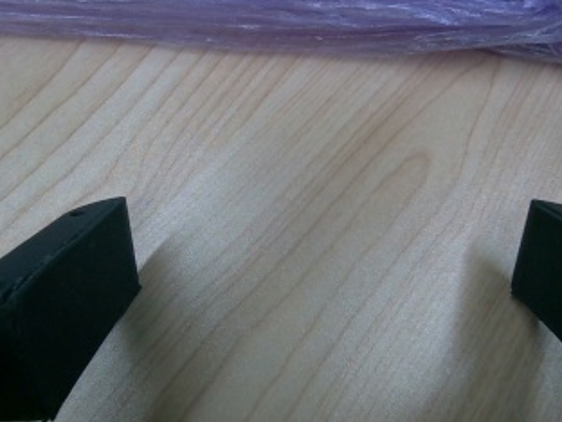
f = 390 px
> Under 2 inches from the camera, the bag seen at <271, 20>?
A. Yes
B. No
B. No
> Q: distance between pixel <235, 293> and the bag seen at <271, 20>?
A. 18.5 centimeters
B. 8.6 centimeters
B. 8.6 centimeters
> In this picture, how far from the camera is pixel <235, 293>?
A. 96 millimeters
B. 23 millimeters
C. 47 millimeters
A. 96 millimeters
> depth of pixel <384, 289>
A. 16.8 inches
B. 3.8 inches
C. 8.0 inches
B. 3.8 inches
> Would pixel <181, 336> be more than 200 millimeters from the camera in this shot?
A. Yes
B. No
B. No
